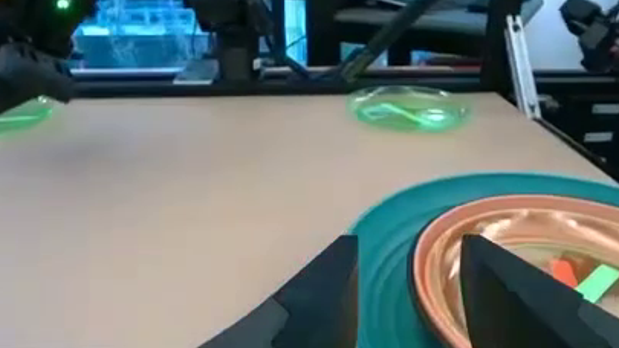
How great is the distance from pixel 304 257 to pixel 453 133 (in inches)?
11.39

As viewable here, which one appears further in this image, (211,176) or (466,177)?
(211,176)

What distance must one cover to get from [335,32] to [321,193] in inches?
27.10

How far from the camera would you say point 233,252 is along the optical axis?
13.73 inches

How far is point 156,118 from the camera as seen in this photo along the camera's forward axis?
1.971 feet

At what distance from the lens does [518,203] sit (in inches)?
12.30

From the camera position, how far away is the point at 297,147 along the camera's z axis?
0.520 m

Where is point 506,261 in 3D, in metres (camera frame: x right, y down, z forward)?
(0.036, 0.016, 0.087)

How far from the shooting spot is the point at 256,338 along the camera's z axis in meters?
0.063

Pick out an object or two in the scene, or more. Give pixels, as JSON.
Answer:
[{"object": "salmon plate", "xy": [587, 287]}]

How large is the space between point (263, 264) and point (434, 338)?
5.46 inches

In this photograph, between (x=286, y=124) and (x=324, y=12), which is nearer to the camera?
(x=286, y=124)

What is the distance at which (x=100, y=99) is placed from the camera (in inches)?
26.35

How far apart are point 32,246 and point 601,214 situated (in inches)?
15.15

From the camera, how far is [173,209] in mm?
405

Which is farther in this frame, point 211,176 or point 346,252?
point 211,176

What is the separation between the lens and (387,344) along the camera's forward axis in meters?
0.228

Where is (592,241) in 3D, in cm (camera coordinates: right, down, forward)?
(17.8, 4.3, 29.5)
